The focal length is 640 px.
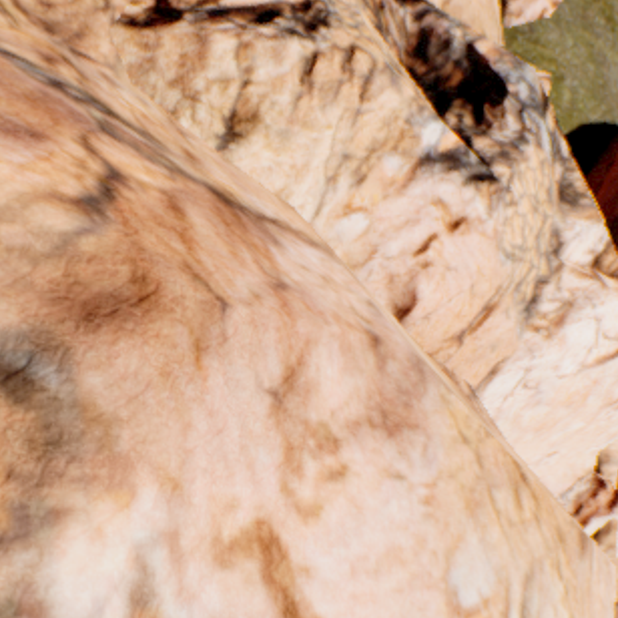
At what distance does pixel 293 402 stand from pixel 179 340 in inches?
30.3

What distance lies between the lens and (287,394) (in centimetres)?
291

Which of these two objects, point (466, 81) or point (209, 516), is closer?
point (209, 516)

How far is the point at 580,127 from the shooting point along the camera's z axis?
48.6 ft

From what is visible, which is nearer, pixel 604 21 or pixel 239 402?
pixel 239 402

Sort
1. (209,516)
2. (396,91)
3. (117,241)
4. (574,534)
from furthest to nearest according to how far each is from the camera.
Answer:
(396,91) → (574,534) → (117,241) → (209,516)

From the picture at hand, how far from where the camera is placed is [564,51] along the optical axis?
50.0 feet

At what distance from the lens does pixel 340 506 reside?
9.86 feet

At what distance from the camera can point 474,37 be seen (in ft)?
28.2

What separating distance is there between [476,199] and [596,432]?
5.07 metres

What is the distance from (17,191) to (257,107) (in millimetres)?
3881

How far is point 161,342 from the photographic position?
7.55ft

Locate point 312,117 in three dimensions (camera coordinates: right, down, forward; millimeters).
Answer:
(-49, -1621, 6151)

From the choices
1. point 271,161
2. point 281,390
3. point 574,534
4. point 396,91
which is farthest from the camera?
point 396,91

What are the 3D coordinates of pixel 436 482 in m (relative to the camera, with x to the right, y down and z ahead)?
(0.70, 1.01, 3.76)

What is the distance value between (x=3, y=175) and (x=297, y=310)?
1.48 m

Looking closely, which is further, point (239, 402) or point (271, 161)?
point (271, 161)

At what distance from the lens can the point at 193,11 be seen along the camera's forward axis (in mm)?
6242

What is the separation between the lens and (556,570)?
4.61 m

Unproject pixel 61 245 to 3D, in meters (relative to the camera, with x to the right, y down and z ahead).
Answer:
(-0.93, -0.23, 2.34)

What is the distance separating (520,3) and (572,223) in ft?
25.8

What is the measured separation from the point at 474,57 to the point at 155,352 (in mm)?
7179

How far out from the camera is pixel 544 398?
8924 mm
